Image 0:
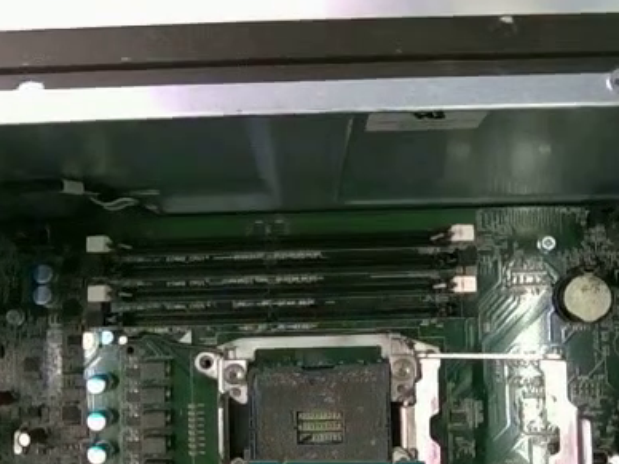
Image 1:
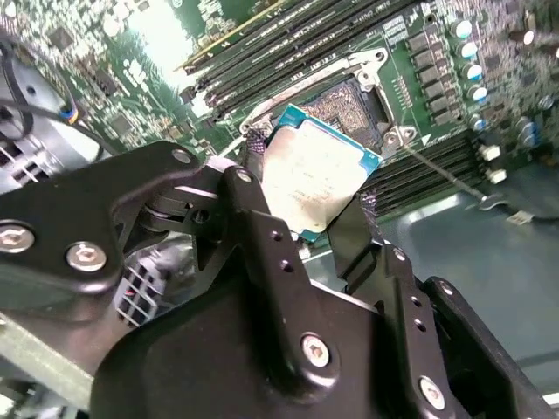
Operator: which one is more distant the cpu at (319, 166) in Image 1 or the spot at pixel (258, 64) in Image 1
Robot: The farther one is the spot at pixel (258, 64) in Image 1.
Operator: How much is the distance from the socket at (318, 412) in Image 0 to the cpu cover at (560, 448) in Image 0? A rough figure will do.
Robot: About 9 cm apart.
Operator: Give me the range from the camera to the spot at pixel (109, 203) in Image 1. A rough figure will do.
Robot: Around 7 cm.
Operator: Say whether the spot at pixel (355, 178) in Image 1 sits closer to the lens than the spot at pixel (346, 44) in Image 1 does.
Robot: yes
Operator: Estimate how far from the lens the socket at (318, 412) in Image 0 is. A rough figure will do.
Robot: Close to 26 cm.
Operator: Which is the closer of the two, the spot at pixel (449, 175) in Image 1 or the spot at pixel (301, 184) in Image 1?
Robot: The spot at pixel (301, 184) in Image 1 is nearer the lens.
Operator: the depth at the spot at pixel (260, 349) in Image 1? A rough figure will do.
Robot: About 6 cm from the camera.
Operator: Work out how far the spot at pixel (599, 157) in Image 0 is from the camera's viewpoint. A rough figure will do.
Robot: About 21 cm.
